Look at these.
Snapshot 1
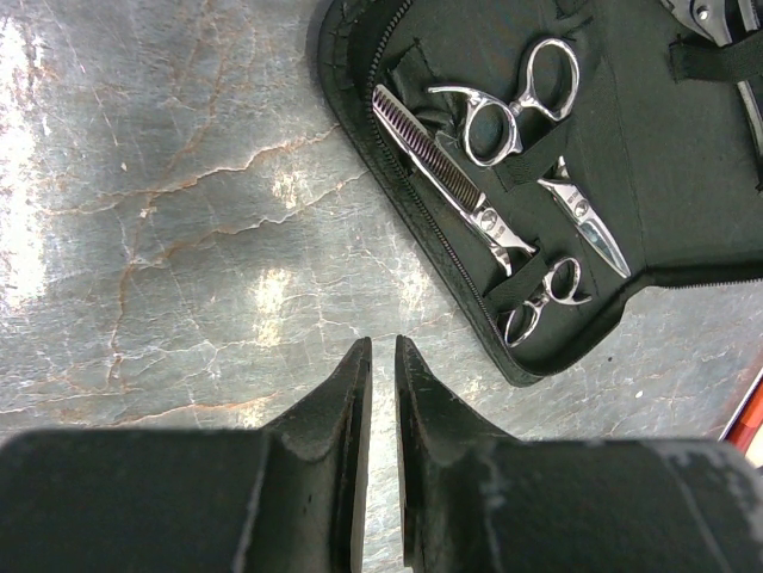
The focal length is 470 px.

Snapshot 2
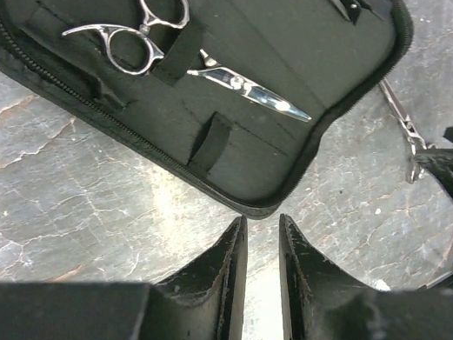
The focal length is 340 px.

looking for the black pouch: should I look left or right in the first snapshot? Right
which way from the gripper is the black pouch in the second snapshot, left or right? Right
